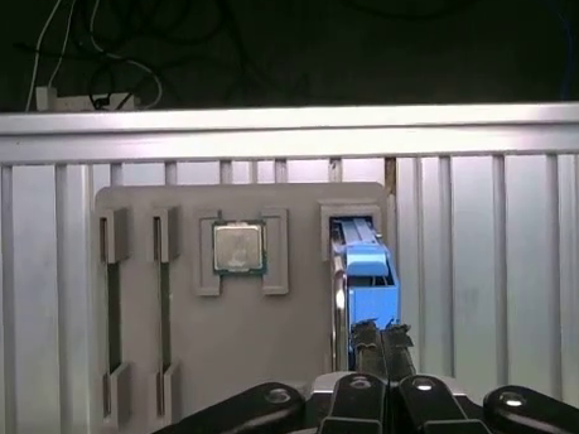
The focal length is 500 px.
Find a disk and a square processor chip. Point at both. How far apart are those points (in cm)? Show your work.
Disk: pixel (366, 263), depth ~ 20.1 cm
Square processor chip: pixel (239, 250), depth ~ 34.1 cm
Difference in the image plane ~ 8.2 cm
Depth difference = 34.1 - 20.1 = 14.0 cm
Distance = sqrt(difference in the image plane**2 + depth difference**2) = sqrt(8.2**2 + 14.0**2) = 16.2 cm
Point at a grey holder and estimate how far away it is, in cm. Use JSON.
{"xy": [297, 332], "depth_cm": 35.3}
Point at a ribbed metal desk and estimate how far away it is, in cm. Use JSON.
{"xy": [561, 258], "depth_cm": 36.5}
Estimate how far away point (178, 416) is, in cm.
34.1
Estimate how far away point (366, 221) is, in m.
0.33
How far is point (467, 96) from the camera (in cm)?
120.2
